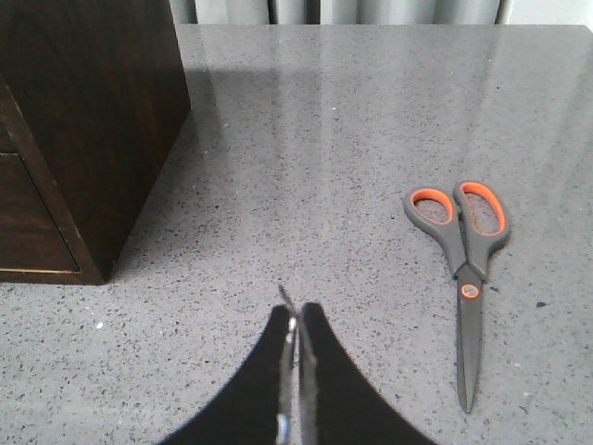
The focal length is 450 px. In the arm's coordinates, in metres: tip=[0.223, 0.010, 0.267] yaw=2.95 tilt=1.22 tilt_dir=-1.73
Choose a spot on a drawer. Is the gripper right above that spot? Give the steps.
Drawer: pixel (31, 243)
Spot straight below the gripper: below the picture
Offset right in the picture ≈ -0.182 m
Offset up in the picture ≈ 0.150 m
Picture right, in the arm's axes = (cos(yaw), sin(yaw)) = (cos(2.95), sin(2.95)) = (-0.982, 0.190)
Picture up, in the arm's axes = (-sin(yaw), cos(yaw)) = (-0.190, -0.982)
Move = offset right · picture right + offset up · picture up = -0.182 · (-0.982, 0.190) + 0.150 · (-0.190, -0.982) = (0.150, -0.182) m
Goal = tip + move = (0.223, 0.010) + (0.150, -0.182) = (0.373, -0.172) m
Distance to move = √(0.150² + (-0.182)²) = 0.236 m
Lined up (within 0.02 m)? 0.236 ≥ 0.02, so no
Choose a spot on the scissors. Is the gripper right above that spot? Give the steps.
Scissors: pixel (468, 247)
Spot straight below the gripper: below the picture
Offset right in the picture ≈ 0.112 m
Offset up in the picture ≈ 0.163 m
Picture right, in the arm's axes = (cos(yaw), sin(yaw)) = (cos(2.95), sin(2.95)) = (-0.982, 0.190)
Picture up, in the arm's axes = (-sin(yaw), cos(yaw)) = (-0.190, -0.982)
Move = offset right · picture right + offset up · picture up = 0.112 · (-0.982, 0.190) + 0.163 · (-0.190, -0.982) = (-0.141, -0.139) m
Goal = tip + move = (0.223, 0.010) + (-0.141, -0.139) = (0.082, -0.129) m
Distance to move = √((-0.141)² + (-0.139)²) = 0.198 m
Lined up (within 0.02 m)? 0.198 ≥ 0.02, so no
